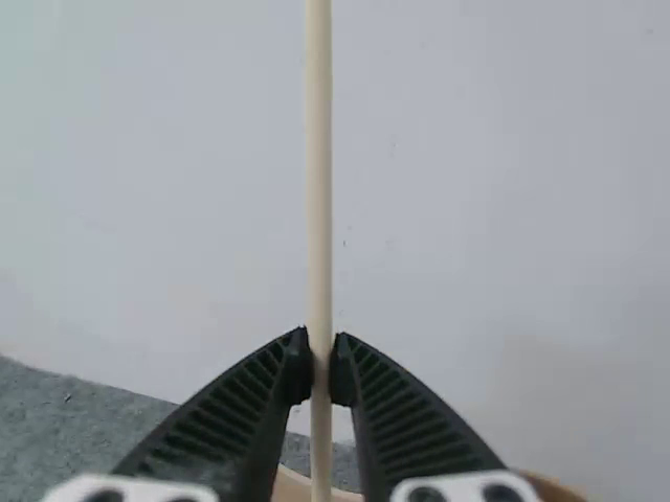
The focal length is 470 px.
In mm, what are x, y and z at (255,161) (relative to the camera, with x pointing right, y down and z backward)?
(-56, -56, -294)

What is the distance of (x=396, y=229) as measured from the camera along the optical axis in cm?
28.3

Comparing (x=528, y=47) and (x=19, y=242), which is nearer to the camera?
(x=528, y=47)

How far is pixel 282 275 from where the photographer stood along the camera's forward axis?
329 mm

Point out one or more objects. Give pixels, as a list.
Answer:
- wooden chopstick [319,157]

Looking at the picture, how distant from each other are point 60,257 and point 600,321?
1.333 feet

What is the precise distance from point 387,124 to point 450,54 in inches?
1.84

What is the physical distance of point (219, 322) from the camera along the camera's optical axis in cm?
37.1

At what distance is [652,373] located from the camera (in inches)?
10.42

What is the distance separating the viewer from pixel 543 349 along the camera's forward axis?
0.927 feet

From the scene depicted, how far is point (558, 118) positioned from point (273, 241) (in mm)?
185

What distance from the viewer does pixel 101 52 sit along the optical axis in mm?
295

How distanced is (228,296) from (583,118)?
0.26 metres

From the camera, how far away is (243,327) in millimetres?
363

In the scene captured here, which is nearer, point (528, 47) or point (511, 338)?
point (528, 47)

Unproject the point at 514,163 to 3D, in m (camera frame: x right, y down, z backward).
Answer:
(0.087, -0.045, -0.244)

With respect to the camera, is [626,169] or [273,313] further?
[273,313]

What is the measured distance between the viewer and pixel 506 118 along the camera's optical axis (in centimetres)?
23.6
